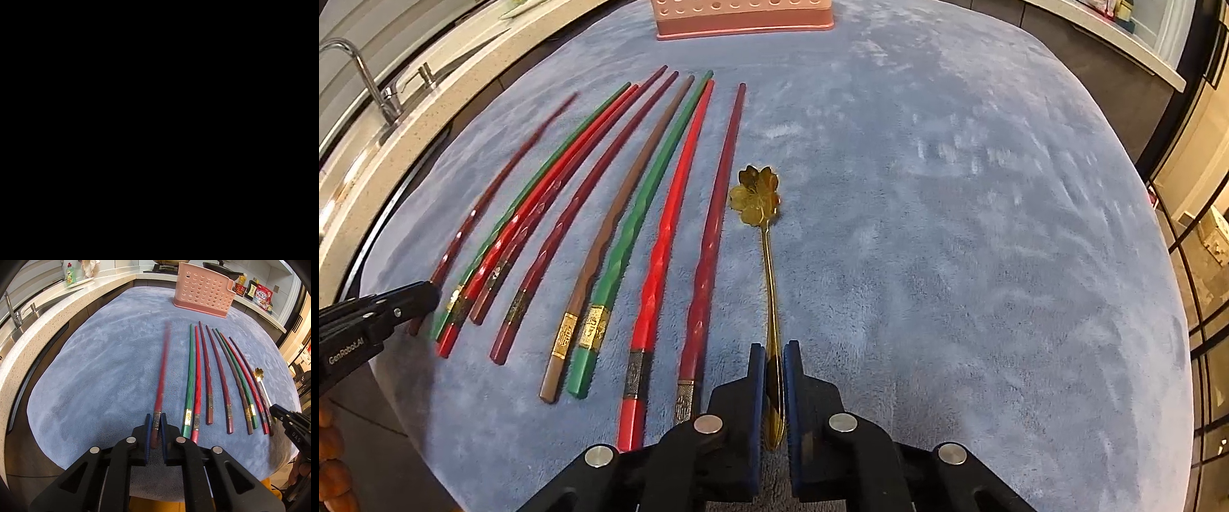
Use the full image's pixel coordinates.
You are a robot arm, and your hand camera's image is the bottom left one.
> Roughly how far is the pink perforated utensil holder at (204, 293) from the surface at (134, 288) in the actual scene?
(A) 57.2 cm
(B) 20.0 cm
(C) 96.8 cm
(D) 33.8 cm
(D)
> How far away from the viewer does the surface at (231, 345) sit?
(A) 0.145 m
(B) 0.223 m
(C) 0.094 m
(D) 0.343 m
(B)
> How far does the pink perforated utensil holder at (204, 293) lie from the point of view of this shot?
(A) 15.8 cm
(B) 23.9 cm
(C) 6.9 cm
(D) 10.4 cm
(B)
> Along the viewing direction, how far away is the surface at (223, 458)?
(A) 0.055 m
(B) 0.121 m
(A)
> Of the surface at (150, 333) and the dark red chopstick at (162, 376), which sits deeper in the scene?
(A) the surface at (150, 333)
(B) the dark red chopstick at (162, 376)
(A)
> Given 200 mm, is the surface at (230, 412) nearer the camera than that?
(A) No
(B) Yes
(B)
